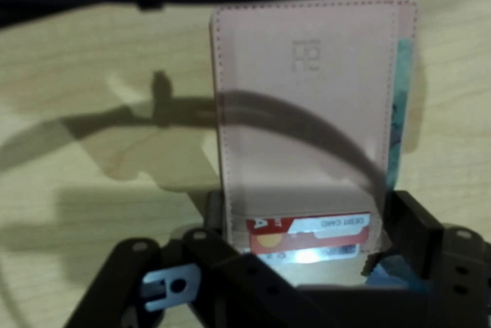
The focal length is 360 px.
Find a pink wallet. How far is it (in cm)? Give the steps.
Position in the image: (305, 52)
Endpoints: (218, 125), (390, 125)
Size in pixels = 390 - 218 = 172 px
True size: about 6.8 cm
Distance = focal length * true size / size in pixels = 360 * 6.8 / 172 = 14.2 cm
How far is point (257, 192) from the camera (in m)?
0.147
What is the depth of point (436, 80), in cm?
15.4
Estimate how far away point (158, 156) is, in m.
0.152
